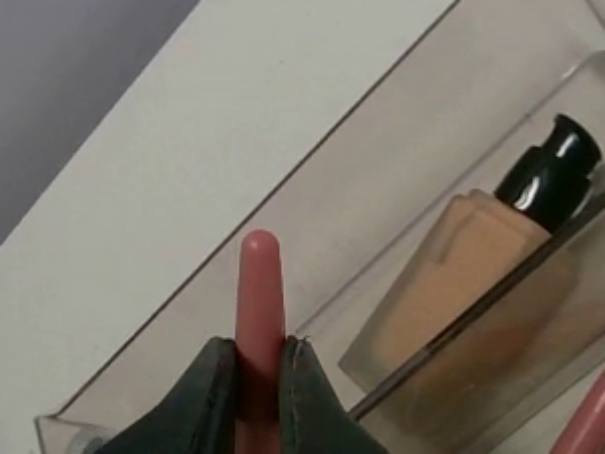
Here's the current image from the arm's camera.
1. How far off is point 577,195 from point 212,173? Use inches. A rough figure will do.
8 inches
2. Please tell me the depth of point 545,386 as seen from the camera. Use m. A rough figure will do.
0.23 meters
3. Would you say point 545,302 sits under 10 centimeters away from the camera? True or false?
false
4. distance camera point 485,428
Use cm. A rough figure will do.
23 centimeters
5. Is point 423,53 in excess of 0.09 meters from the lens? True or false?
true
